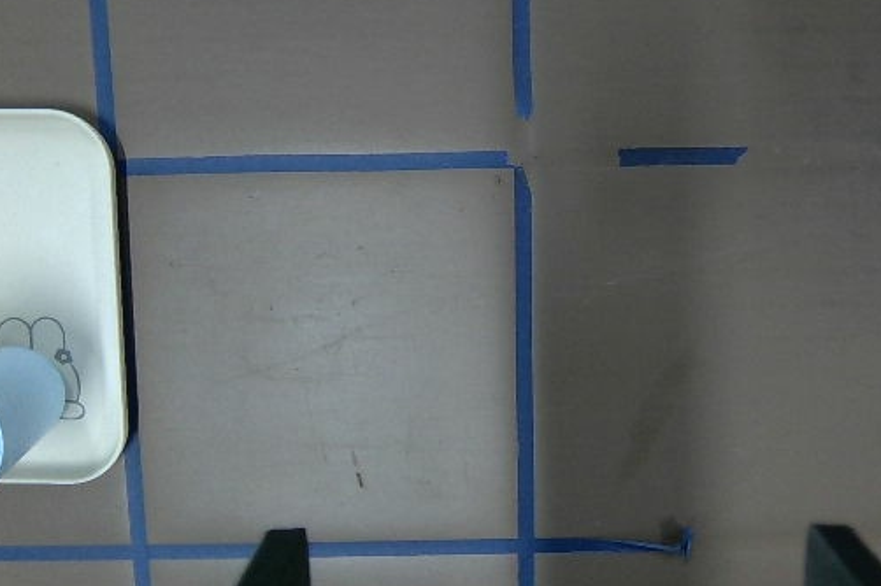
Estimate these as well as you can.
the cup seen at column 0, row 397 lateral offset: 27.2 centimetres to the left.
axial distance tip to the cup seen at column 0, row 397: 25.7 centimetres.
